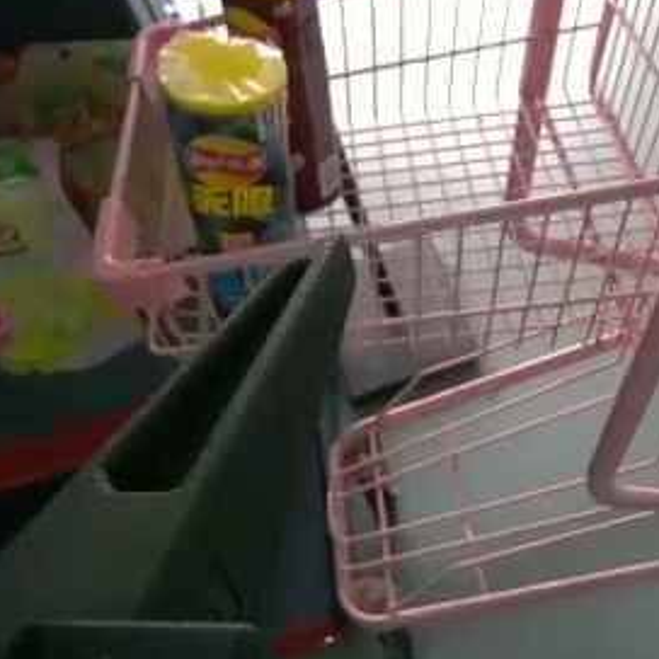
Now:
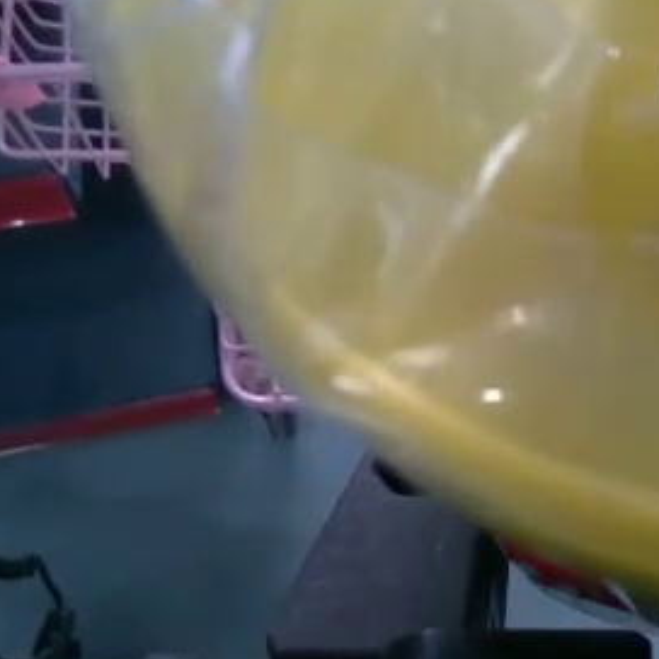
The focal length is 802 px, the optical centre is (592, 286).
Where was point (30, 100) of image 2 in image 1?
[178, 293]
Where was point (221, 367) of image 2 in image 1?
[337, 590]
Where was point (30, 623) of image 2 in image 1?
out of view
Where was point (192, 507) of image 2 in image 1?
out of view
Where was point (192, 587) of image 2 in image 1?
out of view
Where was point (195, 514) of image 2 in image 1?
out of view
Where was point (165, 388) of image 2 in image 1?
[287, 617]
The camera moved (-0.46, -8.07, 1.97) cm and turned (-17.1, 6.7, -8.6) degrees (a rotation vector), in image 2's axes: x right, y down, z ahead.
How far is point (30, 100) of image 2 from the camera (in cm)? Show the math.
Match in image 1: (178, 293)
Lens distortion: small
Without the rotation = (178, 293) rotated by (17.1, -6.7, 8.6) degrees = (45, -41)
Disparity in y = -41 − 100 = -141 px
Pixels from centre = -41 − 286 = -327 px
Depth = (focal length × move down − pixels from centre × move ahead) / disparity = (802 × (-8.07) − (-327) × 1.97) / (-141) = (-6472.14 − (-644.19)) / (-141) = -5827.95 / (-141) = 41.3 cm
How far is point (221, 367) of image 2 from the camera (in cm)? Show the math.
Match in image 1: (337, 590)
Lens distortion: small
Without the rotation = (337, 590) rotated by (17.1, -6.7, 8.6) degrees = (222, 299)
Disparity in y = 299 − 367 = -68 px
Pixels from centre = 299 − 286 = 13 px
Depth = (focal length × move down − pixels from centre × move ahead) / disparity = (802 × (-8.07) − 13 × 1.97) / (-68) = (-6472.14 − 25.61) / (-68) = -6497.75 / (-68) = 95.6 cm
